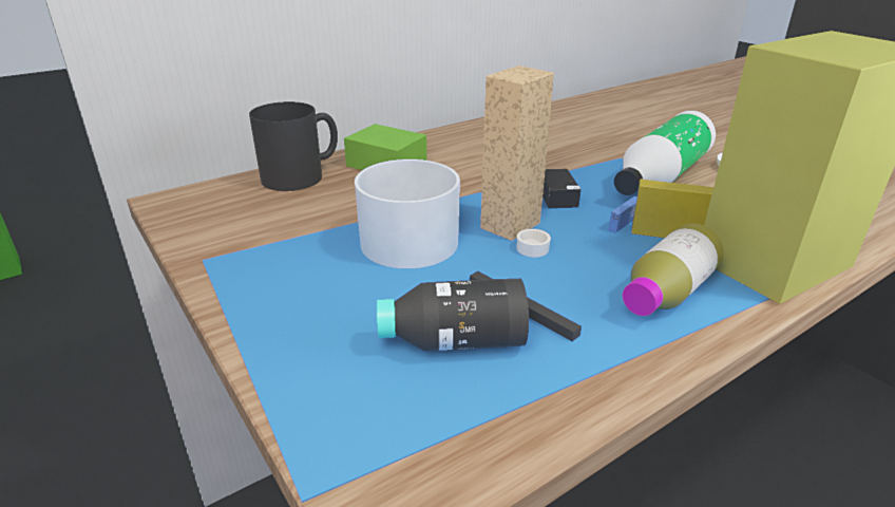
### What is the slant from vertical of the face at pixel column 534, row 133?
About 0°

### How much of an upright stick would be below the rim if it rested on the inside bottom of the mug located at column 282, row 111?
About 83mm

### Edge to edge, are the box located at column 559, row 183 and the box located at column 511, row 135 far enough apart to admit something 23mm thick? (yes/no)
Yes

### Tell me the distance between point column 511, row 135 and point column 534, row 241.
About 116mm

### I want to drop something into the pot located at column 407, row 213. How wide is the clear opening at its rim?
About 98mm

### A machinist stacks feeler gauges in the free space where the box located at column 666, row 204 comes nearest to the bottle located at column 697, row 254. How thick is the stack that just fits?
About 50mm

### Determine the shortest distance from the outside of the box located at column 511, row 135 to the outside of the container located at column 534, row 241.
About 8mm

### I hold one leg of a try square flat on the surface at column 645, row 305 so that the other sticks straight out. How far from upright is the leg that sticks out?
About 90°

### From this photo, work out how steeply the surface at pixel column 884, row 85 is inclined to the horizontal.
About 90°

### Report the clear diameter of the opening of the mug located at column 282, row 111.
About 76mm

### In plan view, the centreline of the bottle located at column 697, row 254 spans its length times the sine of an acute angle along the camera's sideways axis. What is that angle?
About 42°

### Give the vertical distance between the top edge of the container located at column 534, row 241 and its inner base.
About 11mm

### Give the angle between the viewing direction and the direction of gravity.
About 59°

